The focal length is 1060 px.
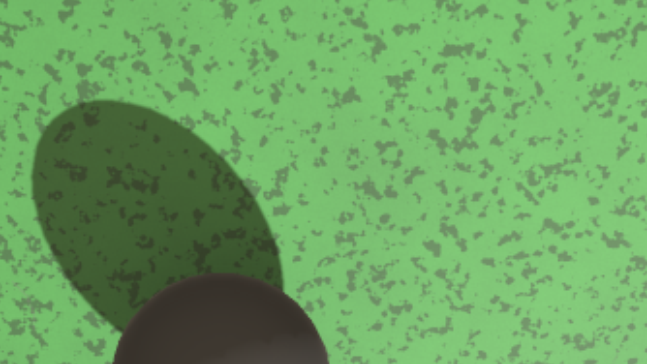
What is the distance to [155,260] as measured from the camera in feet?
0.88

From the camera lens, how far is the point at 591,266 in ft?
0.89

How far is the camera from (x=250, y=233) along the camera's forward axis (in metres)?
0.27

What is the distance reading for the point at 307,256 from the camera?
26.9 centimetres

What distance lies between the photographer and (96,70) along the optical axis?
0.821 ft

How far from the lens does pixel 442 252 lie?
269mm

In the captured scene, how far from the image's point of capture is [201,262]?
0.27 meters

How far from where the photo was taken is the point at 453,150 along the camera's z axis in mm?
260
